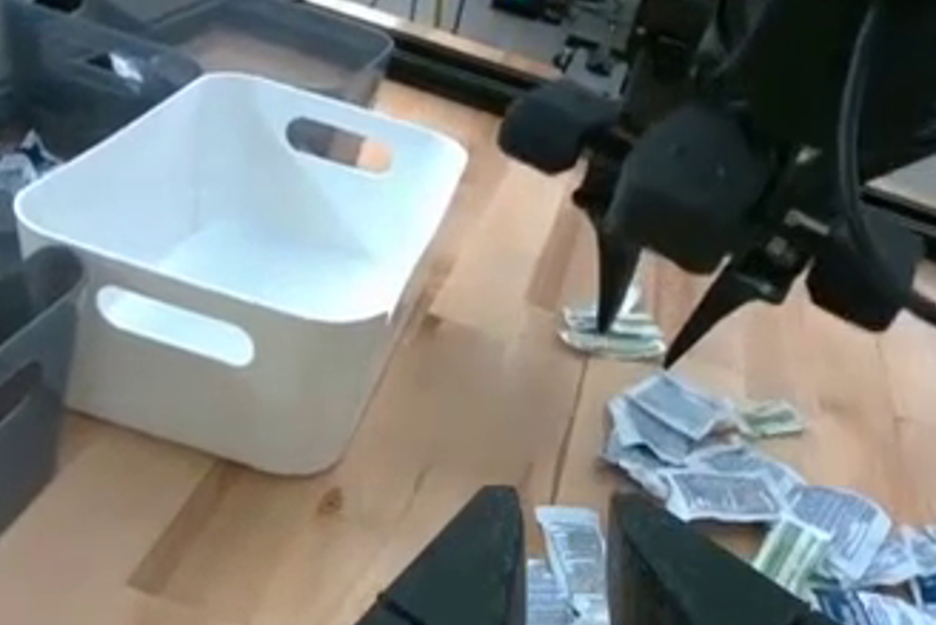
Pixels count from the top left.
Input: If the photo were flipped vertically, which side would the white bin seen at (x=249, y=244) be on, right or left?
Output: left
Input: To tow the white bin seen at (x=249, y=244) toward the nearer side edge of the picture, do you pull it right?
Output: no
